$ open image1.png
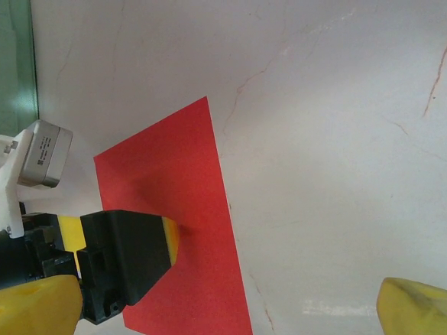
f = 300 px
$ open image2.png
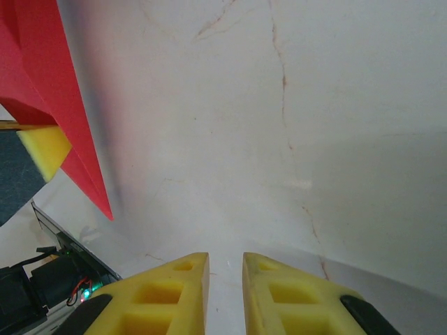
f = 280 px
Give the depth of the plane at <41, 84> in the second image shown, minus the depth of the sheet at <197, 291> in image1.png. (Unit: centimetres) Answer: -8.4 cm
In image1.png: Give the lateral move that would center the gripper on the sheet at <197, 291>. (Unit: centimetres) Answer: Left: 2.5 cm
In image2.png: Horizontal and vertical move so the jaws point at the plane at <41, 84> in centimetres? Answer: Left: 10.5 cm / up: 4.5 cm
